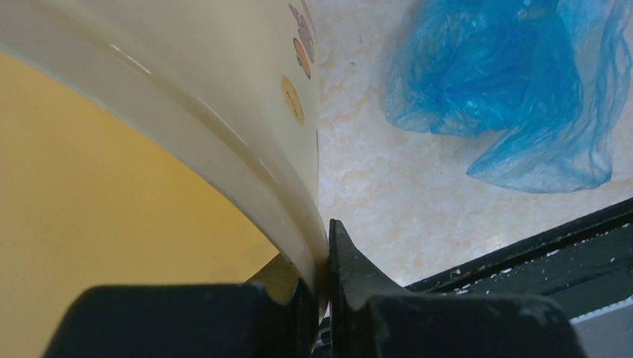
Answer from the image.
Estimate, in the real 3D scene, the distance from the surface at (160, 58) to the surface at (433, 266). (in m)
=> 0.432 m
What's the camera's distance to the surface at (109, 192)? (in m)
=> 0.173 m
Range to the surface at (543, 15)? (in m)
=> 0.308 m
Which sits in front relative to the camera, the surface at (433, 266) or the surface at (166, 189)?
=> The surface at (166, 189)
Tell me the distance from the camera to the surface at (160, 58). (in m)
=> 0.061 m
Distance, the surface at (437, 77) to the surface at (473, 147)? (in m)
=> 0.122 m
